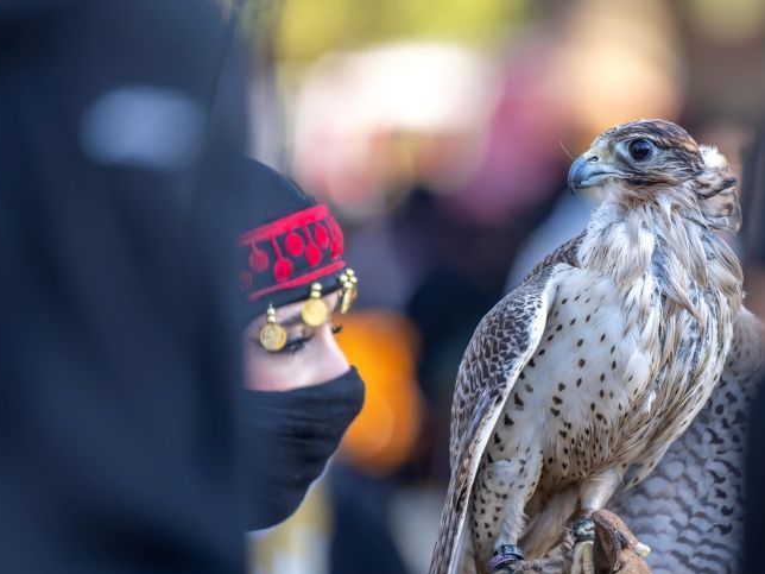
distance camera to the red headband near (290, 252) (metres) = 1.44
